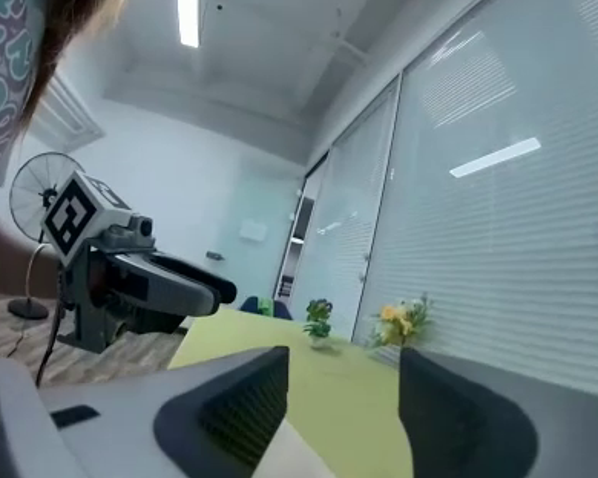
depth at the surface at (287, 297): 2760 millimetres.
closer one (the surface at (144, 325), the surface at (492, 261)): The surface at (144, 325).
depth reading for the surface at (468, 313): 465 millimetres.
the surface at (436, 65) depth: 822 millimetres.
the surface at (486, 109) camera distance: 519 millimetres.
